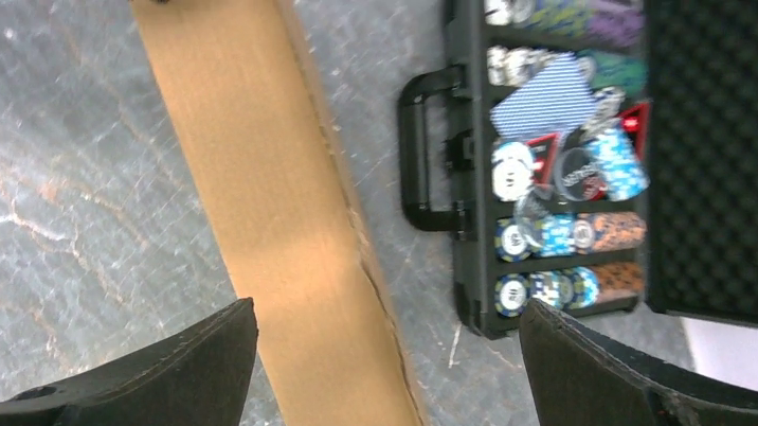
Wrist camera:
Which of the poker chip seen at x=511, y=286 and the black case seen at x=745, y=57 has the smaller distance to the fingertips? -> The poker chip.
